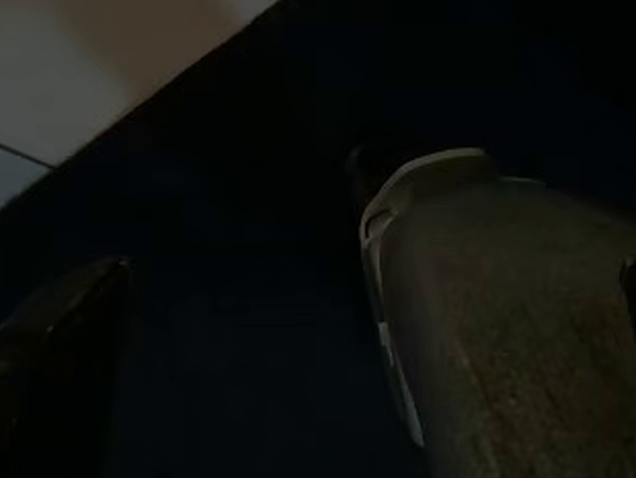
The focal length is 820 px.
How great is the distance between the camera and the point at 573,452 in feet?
0.368

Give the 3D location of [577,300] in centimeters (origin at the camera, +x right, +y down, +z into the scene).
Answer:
(4.3, 1.0, 13.6)

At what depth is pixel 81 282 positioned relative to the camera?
0.326 feet

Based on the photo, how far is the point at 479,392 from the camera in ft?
0.412

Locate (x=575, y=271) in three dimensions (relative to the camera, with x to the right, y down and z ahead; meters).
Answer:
(0.046, 0.006, 0.144)

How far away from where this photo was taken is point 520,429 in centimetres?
11.8

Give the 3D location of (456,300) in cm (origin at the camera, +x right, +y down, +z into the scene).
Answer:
(2.5, 1.1, 14.7)

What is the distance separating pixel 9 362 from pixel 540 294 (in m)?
0.091

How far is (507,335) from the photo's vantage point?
0.133 m

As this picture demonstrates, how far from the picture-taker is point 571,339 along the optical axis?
128 millimetres

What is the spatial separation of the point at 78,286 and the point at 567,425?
0.227 ft

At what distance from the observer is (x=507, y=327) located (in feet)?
0.443

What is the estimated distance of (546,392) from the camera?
121 mm

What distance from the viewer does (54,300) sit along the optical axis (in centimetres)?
9.3
